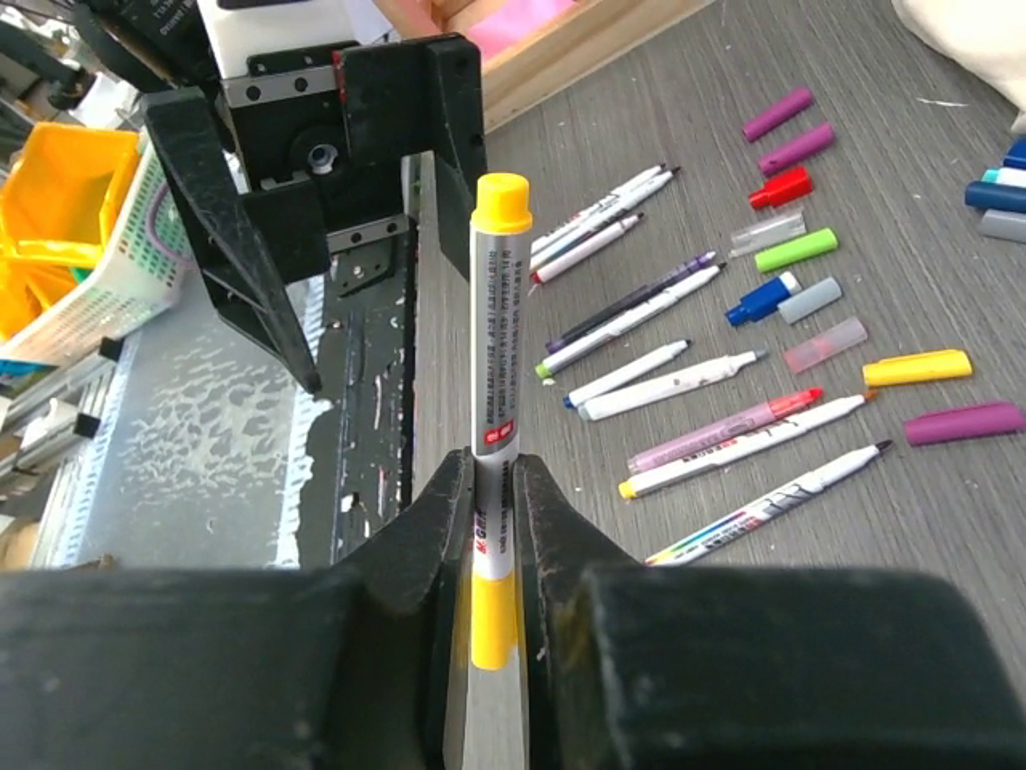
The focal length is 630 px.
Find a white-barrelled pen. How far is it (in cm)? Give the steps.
Pixel: (650, 361)
Edges: (564, 404), (688, 343)
Size in the image = √((688 − 564)² + (404 − 343)²) = 138 px
Real size ≈ 8.2 cm
Distance from the camera = focal length × real size ÷ size in the image = 630 × 8.2 ÷ 138 = 37.4 cm
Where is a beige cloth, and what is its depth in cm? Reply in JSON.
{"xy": [981, 32], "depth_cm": 30.9}
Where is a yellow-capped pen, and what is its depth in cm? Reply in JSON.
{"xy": [500, 220], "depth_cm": 10.9}
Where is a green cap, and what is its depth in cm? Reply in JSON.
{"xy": [821, 241], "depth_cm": 33.8}
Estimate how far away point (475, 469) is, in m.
0.137
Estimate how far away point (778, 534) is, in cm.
30.1
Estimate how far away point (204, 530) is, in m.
0.565
